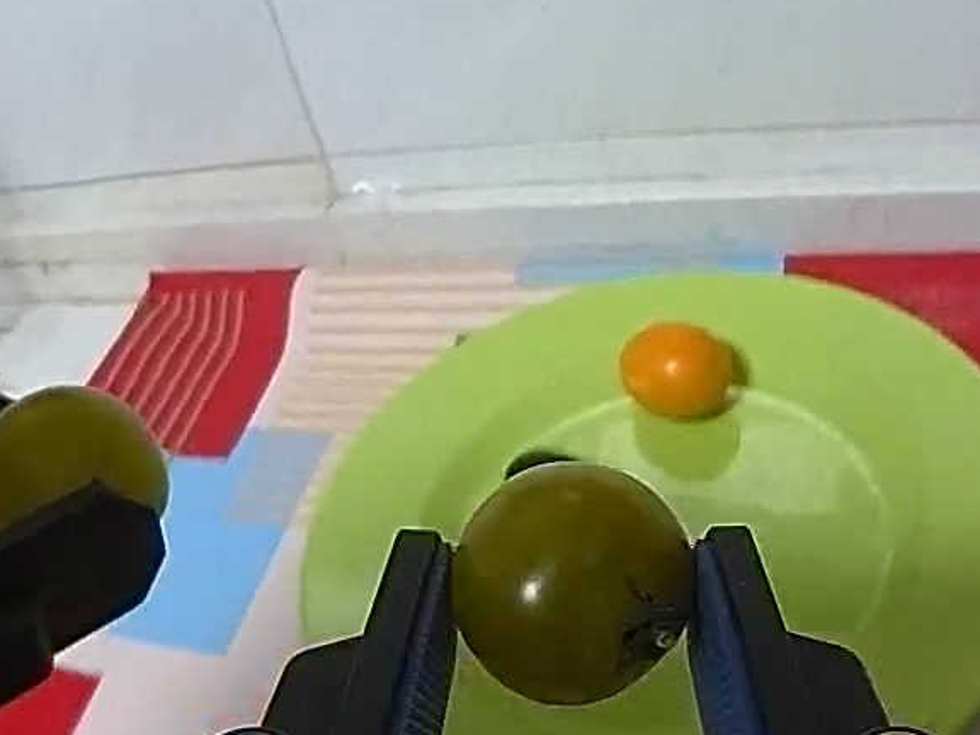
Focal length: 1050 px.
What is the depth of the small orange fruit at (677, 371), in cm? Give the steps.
Real size ~ 4.1 cm
Edge pixels: (618, 371), (744, 371)
Apparent size = 744 - 618 = 126 px
Distance from the camera = focal length * real size / apparent size = 1050 * 4.1 / 126 = 34.2 cm
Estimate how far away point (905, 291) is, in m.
0.361
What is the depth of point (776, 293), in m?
0.364
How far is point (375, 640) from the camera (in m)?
0.091
